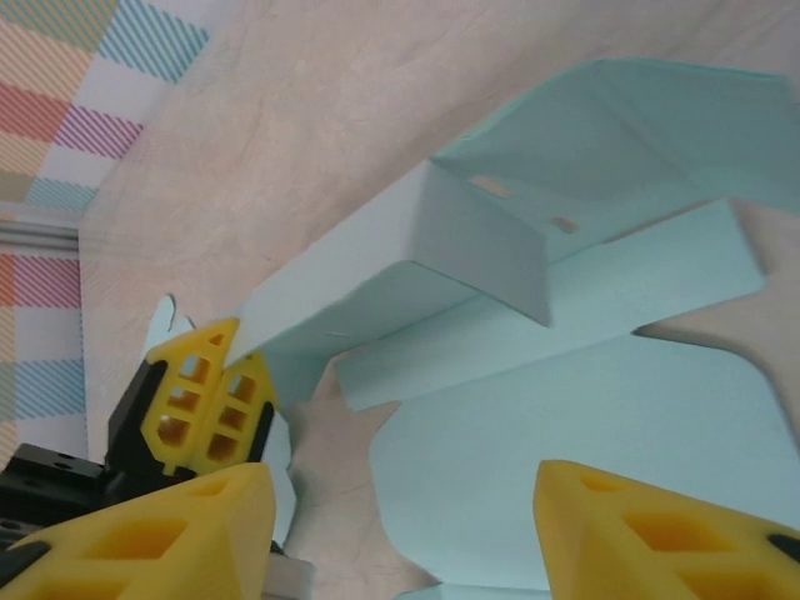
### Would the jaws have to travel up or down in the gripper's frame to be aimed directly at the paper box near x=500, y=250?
up

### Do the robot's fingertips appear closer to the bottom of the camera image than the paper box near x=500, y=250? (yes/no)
yes

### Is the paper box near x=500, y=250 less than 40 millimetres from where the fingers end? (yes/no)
no

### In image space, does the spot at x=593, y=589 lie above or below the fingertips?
below

